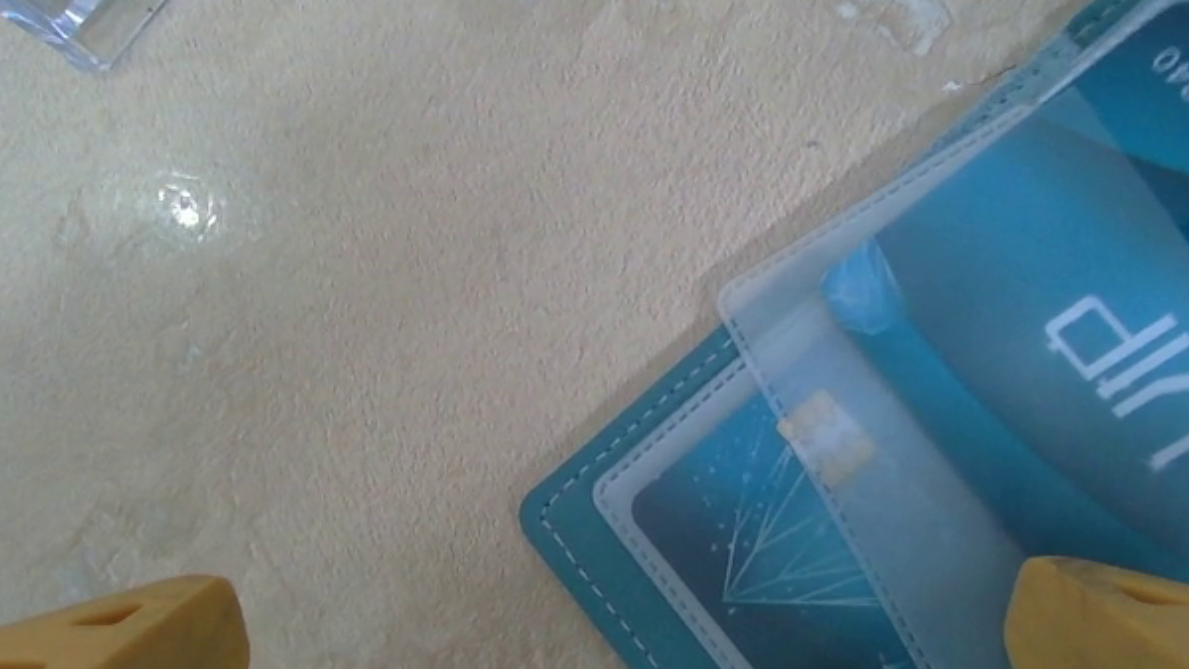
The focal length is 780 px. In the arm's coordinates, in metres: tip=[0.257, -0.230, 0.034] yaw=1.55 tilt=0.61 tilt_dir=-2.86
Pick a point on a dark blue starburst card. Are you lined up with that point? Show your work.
Dark blue starburst card: at (779, 542)
Spot straight below the gripper: (639, 574)
Error right in the picture ≈ 0.019 m
Error up in the picture ≈ 0.005 m
Picture right, in the arm's axes = (cos(yaw), sin(yaw)) = (cos(1.55), sin(1.55)) = (0.021, 1.000)
Picture up, in the arm's axes = (-sin(yaw), cos(yaw)) = (-1.000, 0.021)
Move = error right · picture right + error up · picture up = 0.019 · (0.021, 1.000) + 0.005 · (-1.000, 0.021) = (-0.005, 0.019) m
New position = tip + move = (0.257, -0.230) + (-0.005, 0.019) = (0.252, -0.211) m
Distance to move = √((-0.005)² + 0.019²) = 0.01965 m
Lined up (within 0.02 m)? 0.01965 < 0.02, so yes
